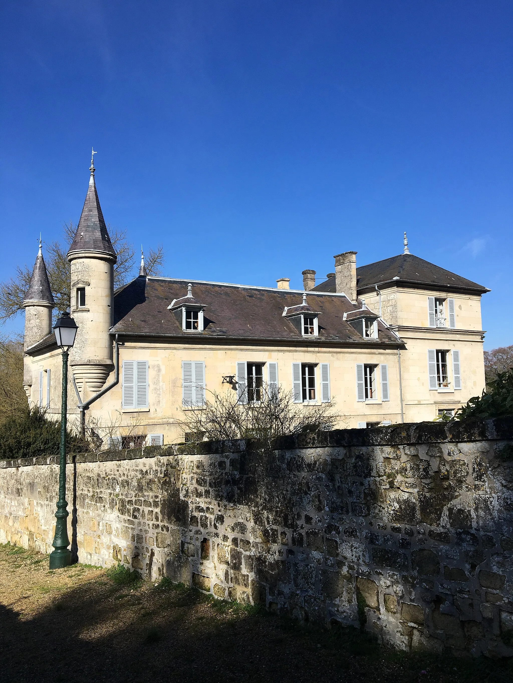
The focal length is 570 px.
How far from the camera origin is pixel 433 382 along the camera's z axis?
26.2m

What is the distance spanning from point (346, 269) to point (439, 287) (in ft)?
15.0

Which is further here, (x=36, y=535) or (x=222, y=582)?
(x=36, y=535)

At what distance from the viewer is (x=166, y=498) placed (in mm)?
7473

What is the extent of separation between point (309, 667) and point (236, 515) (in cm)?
195

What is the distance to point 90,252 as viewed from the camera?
19594 mm

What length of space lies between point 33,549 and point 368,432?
32.0 feet

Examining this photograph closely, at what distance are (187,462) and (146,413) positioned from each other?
13.4m

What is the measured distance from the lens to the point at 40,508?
1161cm

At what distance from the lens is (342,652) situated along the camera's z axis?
14.9 feet

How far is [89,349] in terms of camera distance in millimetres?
19078

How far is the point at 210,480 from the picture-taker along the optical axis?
664 cm

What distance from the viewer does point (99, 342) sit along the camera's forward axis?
19266mm

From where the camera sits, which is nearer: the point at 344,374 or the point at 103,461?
the point at 103,461

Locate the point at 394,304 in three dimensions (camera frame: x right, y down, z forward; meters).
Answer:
(6.35, -1.69, 26.11)

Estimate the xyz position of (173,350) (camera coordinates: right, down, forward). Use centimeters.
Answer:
(-305, 32, 2081)

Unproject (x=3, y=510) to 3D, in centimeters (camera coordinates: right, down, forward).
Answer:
(-610, 407, 1369)

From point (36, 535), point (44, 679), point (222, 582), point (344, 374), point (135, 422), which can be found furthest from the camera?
point (344, 374)

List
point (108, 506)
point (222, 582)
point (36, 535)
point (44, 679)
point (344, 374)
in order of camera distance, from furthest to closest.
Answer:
point (344, 374) → point (36, 535) → point (108, 506) → point (222, 582) → point (44, 679)

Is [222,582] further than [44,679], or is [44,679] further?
[222,582]

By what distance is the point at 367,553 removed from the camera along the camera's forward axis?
458 centimetres

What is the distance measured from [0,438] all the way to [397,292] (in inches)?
710

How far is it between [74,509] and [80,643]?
4516 millimetres
